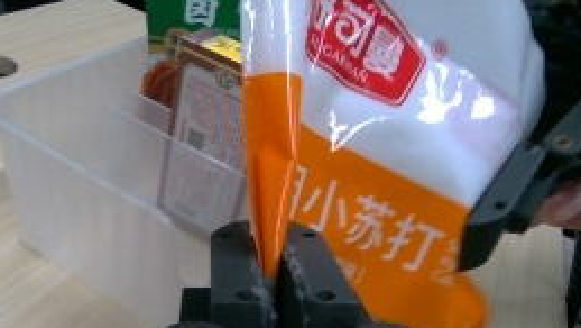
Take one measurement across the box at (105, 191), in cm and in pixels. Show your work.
True size ≈ 10.2 cm
Opposite edges: (32, 245), (173, 142)
Size in the image = √((173 - 32)² + (245 - 142)²) = 175 px
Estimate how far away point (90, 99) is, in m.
0.30
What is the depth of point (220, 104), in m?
0.26
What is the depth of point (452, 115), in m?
0.14
